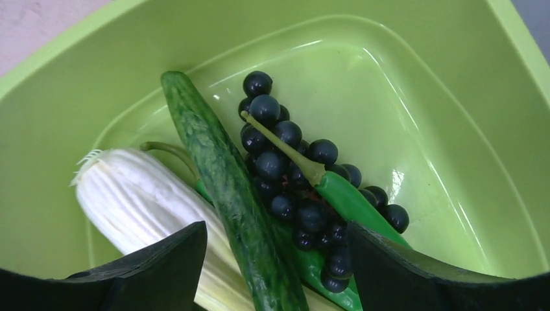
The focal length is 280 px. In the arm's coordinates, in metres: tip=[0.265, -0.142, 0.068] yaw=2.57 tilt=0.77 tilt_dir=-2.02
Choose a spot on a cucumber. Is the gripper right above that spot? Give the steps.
Cucumber: at (270, 275)
Where the gripper would land: (280, 219)
Offset right in the picture ≈ -0.003 m
Offset up in the picture ≈ -0.026 m
Picture right, in the arm's axes = (cos(yaw), sin(yaw)) = (cos(2.57), sin(2.57)) = (-0.841, 0.541)
Picture up, in the arm's axes = (-sin(yaw), cos(yaw)) = (-0.541, -0.841)
Move = offset right × picture right + offset up × picture up = -0.003 × (-0.841, 0.541) + (-0.026) × (-0.541, -0.841) = (0.017, 0.020) m
New position = tip + move = (0.265, -0.142) + (0.017, 0.020) = (0.282, -0.122) m
Length of the move = √(0.017² + 0.020²) = 0.026 m
Lined up (within 0.02 m)? 0.026 ≥ 0.02, so no
